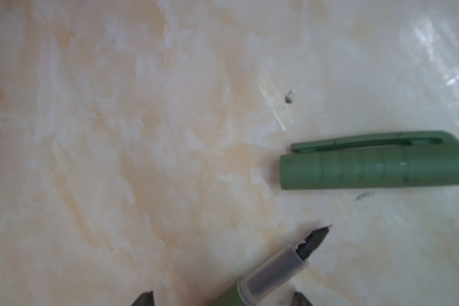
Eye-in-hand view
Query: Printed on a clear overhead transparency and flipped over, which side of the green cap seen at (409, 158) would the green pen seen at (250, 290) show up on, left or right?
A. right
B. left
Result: A
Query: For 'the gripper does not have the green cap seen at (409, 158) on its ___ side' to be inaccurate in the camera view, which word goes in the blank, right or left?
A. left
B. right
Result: B
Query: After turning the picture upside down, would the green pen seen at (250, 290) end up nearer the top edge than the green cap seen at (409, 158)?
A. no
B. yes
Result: B
